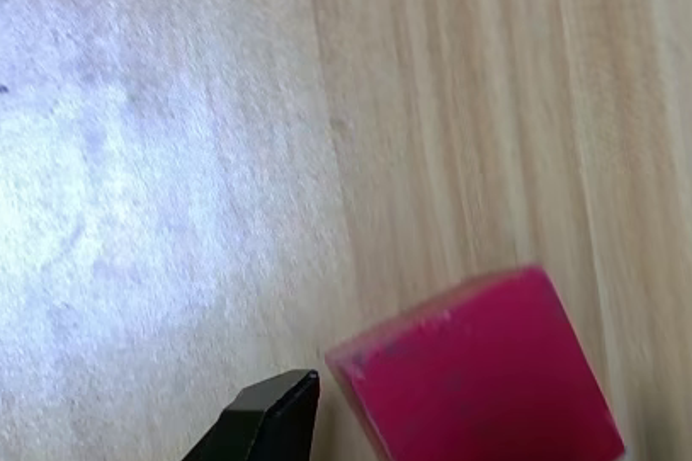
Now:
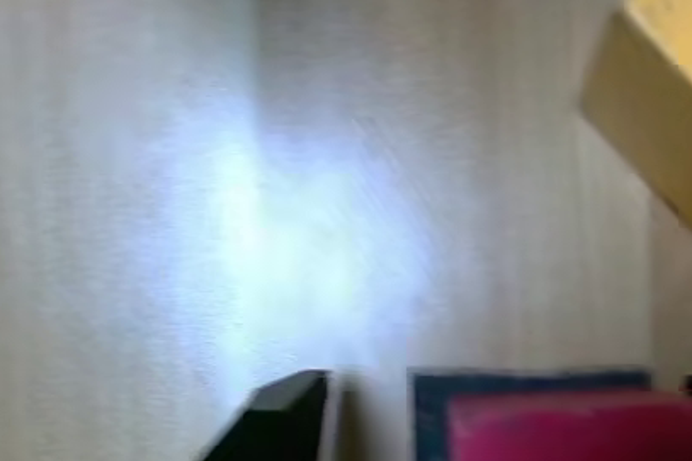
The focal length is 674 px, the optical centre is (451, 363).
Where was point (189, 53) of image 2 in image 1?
out of view
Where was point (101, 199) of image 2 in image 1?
out of view
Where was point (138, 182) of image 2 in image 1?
out of view
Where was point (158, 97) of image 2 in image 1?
out of view
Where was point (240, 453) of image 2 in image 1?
on the gripper
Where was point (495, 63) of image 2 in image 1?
out of view
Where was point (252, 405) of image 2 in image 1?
on the gripper
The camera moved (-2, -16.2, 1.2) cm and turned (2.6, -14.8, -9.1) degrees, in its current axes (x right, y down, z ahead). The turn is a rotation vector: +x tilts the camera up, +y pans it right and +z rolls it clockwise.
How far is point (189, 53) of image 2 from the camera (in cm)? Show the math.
Same point in image 1: out of view, so can't triangulate
Depth by eye: about 14.2 cm
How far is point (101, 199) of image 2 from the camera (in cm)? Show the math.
Same point in image 1: out of view, so can't triangulate
Depth by eye: about 14.1 cm
